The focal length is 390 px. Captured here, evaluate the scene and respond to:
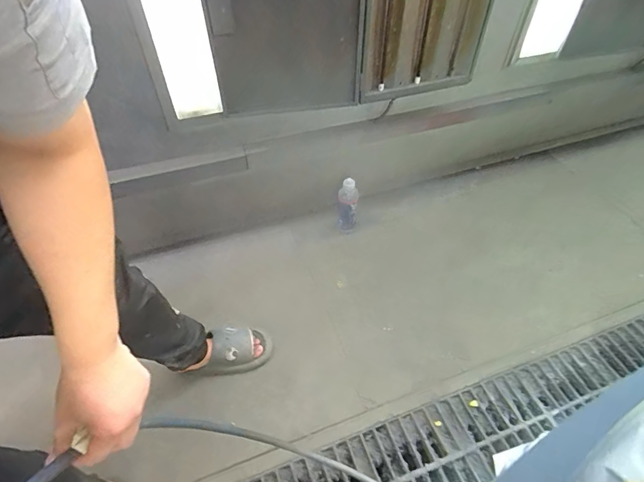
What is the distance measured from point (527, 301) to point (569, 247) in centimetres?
18.9

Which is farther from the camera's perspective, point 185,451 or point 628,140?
point 628,140

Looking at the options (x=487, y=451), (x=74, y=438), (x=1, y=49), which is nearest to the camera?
(x=1, y=49)

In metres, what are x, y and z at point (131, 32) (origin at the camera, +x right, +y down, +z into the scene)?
(-0.382, -0.419, 0.789)

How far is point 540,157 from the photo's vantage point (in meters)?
1.143

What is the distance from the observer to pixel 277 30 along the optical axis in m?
0.776

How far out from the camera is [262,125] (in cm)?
103.0

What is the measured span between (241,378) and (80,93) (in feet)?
2.727

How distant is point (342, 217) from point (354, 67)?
49.6 cm

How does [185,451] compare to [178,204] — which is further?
[178,204]

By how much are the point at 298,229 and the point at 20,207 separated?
934mm

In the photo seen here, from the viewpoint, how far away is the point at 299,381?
101.9 centimetres

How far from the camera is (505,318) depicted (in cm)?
106.6

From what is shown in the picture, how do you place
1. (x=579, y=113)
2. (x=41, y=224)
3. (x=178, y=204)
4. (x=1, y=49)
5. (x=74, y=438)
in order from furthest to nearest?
(x=178, y=204) → (x=579, y=113) → (x=74, y=438) → (x=41, y=224) → (x=1, y=49)

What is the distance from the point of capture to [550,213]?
110.9 centimetres

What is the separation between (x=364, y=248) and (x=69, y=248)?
960mm

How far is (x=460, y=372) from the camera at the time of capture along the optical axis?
994mm

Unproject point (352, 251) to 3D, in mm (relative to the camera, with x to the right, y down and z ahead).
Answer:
(98, 35, 1250)

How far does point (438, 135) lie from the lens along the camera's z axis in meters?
1.091

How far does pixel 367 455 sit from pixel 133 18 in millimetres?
1052

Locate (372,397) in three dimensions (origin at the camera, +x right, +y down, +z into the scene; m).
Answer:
(0.127, 0.391, 0.979)

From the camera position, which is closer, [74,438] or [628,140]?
[74,438]

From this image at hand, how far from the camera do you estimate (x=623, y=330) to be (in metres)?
0.964
